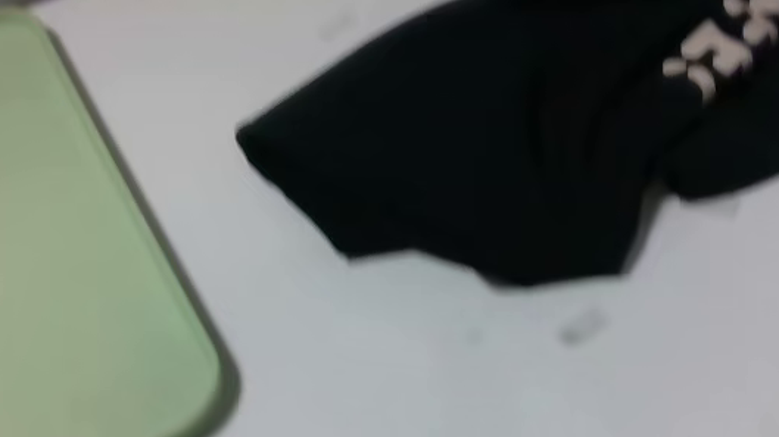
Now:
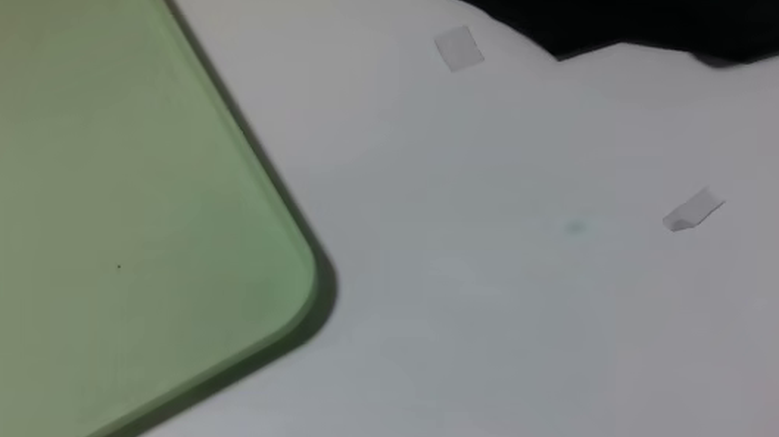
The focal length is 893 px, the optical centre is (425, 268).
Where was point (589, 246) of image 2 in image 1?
[487, 357]
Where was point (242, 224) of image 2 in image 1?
[148, 324]
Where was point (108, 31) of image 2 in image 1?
[25, 128]
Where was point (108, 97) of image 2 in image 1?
[20, 193]
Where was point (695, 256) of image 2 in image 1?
[584, 370]
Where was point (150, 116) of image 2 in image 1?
[62, 214]
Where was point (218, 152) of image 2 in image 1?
[129, 252]
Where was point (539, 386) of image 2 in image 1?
out of view
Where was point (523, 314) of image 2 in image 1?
[422, 421]
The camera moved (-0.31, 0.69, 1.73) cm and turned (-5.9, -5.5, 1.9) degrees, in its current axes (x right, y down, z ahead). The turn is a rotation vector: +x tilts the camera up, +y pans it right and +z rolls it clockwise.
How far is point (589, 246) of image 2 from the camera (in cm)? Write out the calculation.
Match in image 1: (487, 357)
Lens distortion: small
With the camera's turn undone = (487, 357) rotated by (5.9, 5.5, -1.9) degrees = (575, 262)
Disparity in y = 262 − 246 = 16 px
Pixels from centre = 262 − 268 = -6 px
Depth = (focal length × move down − pixels from centre × move ahead) / disparity = (893 × 0.69 − (-6) × 1.73) / 16 = (616.17 − (-10.38)) / 16 = 626.55 / 16 = 39.2 cm
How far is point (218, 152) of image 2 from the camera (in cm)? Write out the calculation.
Match in image 1: (129, 252)
Lens distortion: small
With the camera's turn undone = (129, 252) rotated by (5.9, 5.5, -1.9) degrees = (218, 169)
Disparity in y = 169 − 152 = 17 px
Pixels from centre = 169 − 268 = -99 px
Depth = (focal length × move down − pixels from centre × move ahead) / disparity = (893 × 0.69 − (-99) × 1.73) / 17 = (616.17 − (-171.27)) / 17 = 787.44 / 17 = 46.3 cm
